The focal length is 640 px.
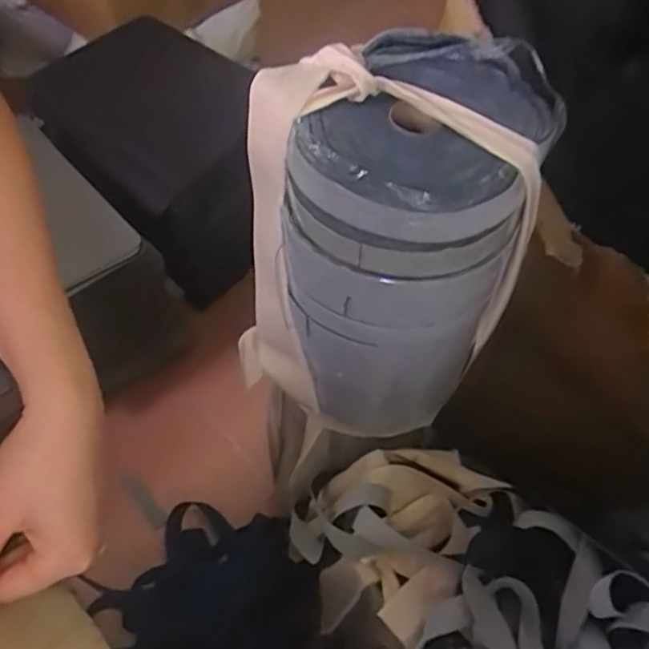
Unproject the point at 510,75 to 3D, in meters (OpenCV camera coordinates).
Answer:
(0.142, -0.190, 0.487)

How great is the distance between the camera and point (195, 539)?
97.7 centimetres

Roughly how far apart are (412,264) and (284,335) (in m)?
0.166

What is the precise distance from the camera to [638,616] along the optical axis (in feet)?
1.762

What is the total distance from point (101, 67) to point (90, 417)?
3.866 feet

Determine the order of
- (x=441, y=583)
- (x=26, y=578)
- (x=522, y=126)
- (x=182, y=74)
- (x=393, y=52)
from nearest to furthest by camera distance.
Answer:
(x=26, y=578) < (x=522, y=126) < (x=393, y=52) < (x=441, y=583) < (x=182, y=74)

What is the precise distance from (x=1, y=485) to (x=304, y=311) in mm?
246

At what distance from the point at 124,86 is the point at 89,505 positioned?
1158mm

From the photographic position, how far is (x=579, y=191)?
63.6 centimetres

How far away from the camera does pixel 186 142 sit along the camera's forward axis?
4.239 feet

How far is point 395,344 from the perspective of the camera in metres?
0.489

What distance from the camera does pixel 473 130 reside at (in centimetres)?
44.1

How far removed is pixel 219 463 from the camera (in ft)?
3.541

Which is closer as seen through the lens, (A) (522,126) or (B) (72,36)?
(A) (522,126)

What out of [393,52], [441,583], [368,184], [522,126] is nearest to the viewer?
[368,184]

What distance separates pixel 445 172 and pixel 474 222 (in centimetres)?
4.1

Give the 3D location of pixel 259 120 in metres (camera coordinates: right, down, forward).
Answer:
(-0.046, -0.145, 0.454)

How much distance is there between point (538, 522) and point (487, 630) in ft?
0.346

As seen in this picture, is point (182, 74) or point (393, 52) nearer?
point (393, 52)

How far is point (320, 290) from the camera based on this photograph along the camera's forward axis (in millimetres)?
475

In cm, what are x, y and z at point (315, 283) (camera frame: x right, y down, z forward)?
(-0.7, -3.1, 47.4)

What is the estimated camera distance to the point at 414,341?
0.493 meters

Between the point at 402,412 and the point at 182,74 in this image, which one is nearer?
the point at 402,412
